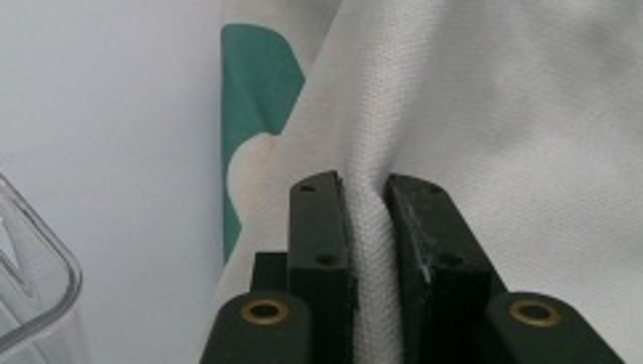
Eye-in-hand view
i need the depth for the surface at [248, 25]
22.4cm
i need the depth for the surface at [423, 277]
8.0cm
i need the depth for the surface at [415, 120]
12.9cm
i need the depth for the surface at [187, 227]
22.1cm
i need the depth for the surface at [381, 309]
9.2cm
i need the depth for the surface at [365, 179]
11.2cm
